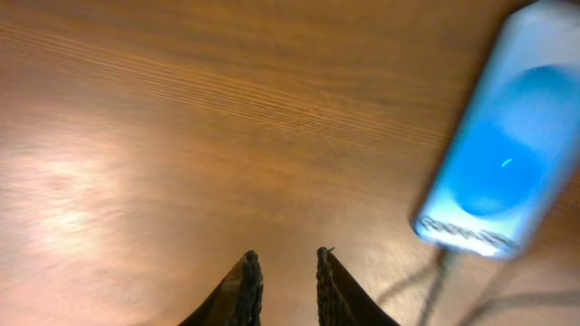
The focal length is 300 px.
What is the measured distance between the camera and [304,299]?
23.5 centimetres

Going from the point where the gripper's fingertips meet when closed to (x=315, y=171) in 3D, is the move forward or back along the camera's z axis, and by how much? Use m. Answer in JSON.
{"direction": "forward", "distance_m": 0.100}

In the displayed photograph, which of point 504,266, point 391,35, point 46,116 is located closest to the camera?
point 391,35

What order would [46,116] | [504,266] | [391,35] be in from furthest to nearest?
[504,266], [46,116], [391,35]

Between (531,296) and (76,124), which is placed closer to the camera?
(76,124)

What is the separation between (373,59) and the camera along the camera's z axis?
0.555 feet

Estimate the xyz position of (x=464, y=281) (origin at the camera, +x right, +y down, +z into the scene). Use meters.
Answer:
(0.134, 0.091, 0.225)

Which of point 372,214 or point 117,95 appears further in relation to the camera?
point 372,214

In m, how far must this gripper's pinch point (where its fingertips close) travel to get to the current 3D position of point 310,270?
0.14

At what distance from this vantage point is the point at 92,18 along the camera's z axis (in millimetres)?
165

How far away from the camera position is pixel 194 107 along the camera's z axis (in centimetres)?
18.2

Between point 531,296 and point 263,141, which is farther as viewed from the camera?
point 531,296

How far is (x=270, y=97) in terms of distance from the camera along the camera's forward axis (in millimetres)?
178

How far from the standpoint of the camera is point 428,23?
162mm

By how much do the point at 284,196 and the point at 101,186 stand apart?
0.420 ft

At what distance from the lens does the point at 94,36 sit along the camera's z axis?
0.17 meters

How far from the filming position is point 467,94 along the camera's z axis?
17.4cm

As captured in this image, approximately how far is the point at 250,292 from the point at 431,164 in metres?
0.16

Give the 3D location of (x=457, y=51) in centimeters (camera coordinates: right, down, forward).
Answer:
(9.5, -6.4, 16.6)

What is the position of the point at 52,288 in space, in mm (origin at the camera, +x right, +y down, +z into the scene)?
(-196, 103, 239)

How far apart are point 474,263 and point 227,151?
19.8 centimetres

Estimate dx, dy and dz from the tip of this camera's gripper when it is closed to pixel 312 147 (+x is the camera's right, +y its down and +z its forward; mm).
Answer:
(15, -44, 94)

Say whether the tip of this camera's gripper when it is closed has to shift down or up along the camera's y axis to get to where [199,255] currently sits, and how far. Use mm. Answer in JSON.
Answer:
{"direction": "down", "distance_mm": 36}

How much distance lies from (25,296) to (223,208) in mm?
193

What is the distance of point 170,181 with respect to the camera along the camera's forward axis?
20.1 cm

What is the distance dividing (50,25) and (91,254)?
0.530ft

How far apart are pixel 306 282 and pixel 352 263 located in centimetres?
3.9
